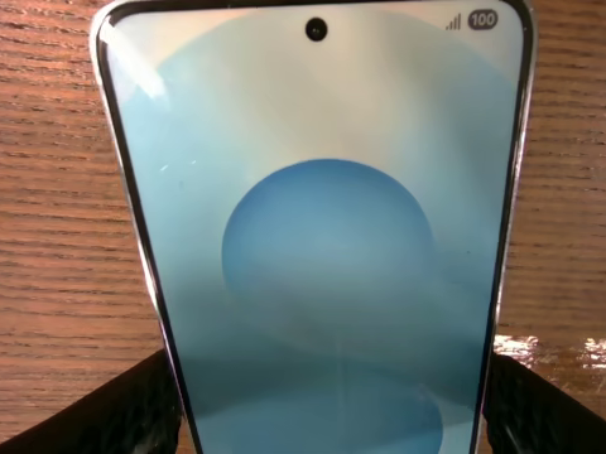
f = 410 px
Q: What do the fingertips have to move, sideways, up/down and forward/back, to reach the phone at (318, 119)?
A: 0.2 cm left, then 5.9 cm up, then 0.5 cm back.
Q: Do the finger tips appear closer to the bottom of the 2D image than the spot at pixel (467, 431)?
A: No.
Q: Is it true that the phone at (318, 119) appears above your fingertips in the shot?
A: Yes.
